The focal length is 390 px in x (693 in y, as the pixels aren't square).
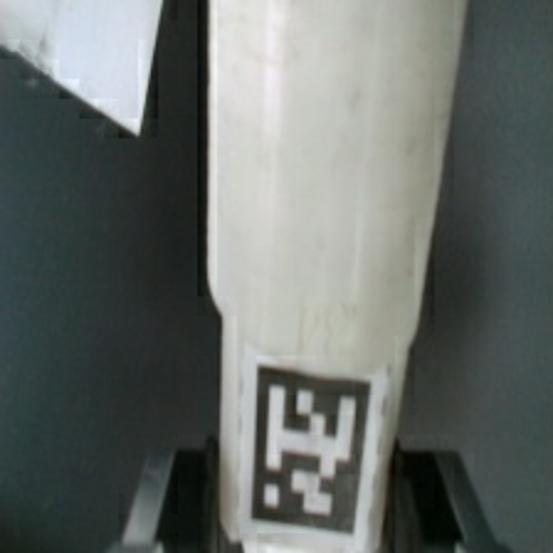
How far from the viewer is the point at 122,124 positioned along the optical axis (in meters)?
0.095

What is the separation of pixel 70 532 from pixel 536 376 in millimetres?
136

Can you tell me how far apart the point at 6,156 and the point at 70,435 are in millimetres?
44

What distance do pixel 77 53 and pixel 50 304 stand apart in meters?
0.037

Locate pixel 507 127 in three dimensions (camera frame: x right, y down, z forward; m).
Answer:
(0.058, -0.021, 0.101)

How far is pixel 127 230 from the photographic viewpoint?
0.099 metres

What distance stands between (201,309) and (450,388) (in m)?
0.071

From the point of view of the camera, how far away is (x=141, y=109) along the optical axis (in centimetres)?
9.5

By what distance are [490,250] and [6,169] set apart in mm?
124

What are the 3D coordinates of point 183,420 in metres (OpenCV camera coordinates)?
(-0.027, 0.023, 0.108)

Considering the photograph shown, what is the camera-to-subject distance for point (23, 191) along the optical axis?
0.096 m

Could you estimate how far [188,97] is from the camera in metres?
0.095

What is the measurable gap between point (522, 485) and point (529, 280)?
3.6 cm

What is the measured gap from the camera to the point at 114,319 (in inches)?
4.03

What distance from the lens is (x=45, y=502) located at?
0.110 m

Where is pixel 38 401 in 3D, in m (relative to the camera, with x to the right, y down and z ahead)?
(-0.065, 0.020, 0.105)

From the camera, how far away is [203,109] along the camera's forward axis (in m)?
0.096

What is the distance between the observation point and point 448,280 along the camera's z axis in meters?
0.106
